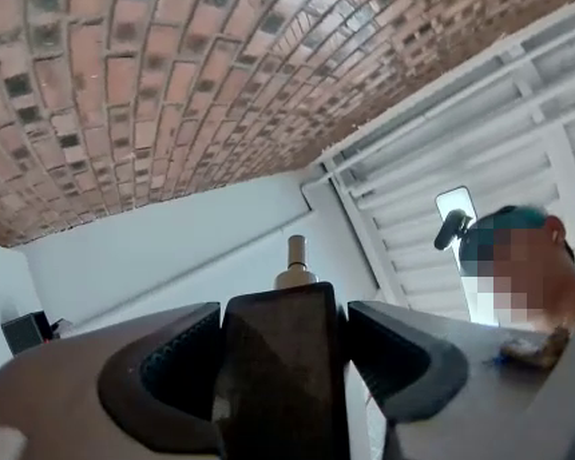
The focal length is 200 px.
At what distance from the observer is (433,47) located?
0.443 meters

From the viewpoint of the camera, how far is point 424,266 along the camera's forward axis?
159.6cm

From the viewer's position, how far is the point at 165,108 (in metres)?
0.380

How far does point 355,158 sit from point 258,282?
3.354ft

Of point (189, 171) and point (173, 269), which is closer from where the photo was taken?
point (189, 171)

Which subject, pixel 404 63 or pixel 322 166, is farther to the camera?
pixel 322 166

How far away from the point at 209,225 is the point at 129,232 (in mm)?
394

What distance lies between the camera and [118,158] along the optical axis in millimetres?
456

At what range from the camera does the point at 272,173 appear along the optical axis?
1.338 meters

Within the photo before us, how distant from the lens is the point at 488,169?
981mm

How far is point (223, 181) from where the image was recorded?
1076 mm

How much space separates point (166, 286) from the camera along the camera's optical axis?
85.0cm

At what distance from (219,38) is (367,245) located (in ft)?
5.702

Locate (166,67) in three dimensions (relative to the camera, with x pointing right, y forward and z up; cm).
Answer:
(-23.3, 27.5, 29.1)

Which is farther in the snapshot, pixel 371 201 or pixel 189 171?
pixel 371 201

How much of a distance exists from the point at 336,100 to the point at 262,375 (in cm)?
83.7

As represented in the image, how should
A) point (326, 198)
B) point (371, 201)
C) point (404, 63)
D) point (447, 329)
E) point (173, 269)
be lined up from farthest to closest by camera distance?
point (326, 198) > point (371, 201) > point (173, 269) > point (404, 63) > point (447, 329)

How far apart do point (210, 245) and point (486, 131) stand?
1.661 metres

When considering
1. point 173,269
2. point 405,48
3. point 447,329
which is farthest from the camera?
point 173,269

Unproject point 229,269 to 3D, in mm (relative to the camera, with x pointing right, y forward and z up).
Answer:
(-306, 1057, -211)

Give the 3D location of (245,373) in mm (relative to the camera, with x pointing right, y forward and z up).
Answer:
(-21, 91, -72)

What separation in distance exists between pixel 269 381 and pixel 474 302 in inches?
62.85

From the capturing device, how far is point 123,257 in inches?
30.50
